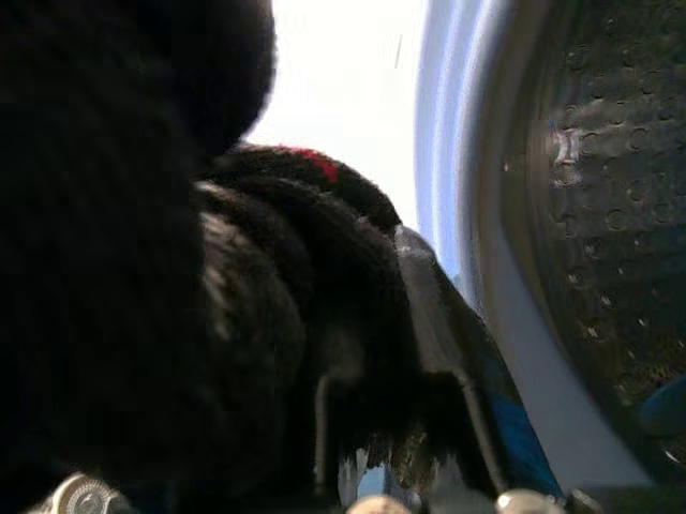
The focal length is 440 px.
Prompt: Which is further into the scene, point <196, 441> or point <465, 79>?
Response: point <465, 79>

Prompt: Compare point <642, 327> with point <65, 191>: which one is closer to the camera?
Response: point <65, 191>

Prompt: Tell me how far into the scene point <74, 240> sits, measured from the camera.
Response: 0.065 metres

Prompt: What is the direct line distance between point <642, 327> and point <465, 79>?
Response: 0.276 metres

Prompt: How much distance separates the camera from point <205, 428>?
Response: 0.074 metres

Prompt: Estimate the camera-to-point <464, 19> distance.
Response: 0.254 metres

